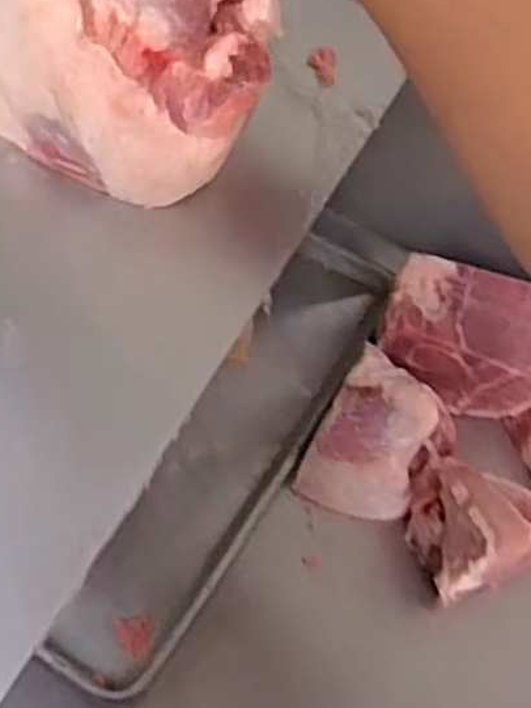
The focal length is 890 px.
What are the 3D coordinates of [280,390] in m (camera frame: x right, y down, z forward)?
(0.012, 0.033, 0.824)

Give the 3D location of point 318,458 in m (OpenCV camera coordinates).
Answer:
(0.040, 0.082, 0.721)

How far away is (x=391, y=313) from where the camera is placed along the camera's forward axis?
0.745m

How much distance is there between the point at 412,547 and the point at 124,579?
0.231 metres

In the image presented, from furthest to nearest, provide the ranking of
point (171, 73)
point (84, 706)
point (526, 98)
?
point (84, 706), point (171, 73), point (526, 98)

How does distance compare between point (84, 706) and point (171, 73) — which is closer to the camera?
point (171, 73)

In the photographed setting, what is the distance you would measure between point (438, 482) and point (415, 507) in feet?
0.135

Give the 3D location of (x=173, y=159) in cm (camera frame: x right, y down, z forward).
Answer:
(-4.0, -8.4, 38.0)

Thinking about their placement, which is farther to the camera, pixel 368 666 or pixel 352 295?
pixel 352 295

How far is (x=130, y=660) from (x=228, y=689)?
0.266ft

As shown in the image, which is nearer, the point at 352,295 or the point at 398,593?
the point at 398,593

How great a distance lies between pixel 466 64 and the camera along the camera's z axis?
325 mm

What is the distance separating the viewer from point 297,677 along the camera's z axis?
69.5cm

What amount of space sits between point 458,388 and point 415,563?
151 mm

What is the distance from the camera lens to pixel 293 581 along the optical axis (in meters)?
0.722

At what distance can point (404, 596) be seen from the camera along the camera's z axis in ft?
2.403

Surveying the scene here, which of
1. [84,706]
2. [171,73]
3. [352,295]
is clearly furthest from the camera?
[352,295]

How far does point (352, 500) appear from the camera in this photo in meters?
0.734

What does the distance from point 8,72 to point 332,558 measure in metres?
0.486

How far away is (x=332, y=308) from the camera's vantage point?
0.835m

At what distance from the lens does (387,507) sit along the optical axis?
73.2 centimetres

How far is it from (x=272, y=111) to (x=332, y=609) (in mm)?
421

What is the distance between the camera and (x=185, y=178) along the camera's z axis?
0.389 m
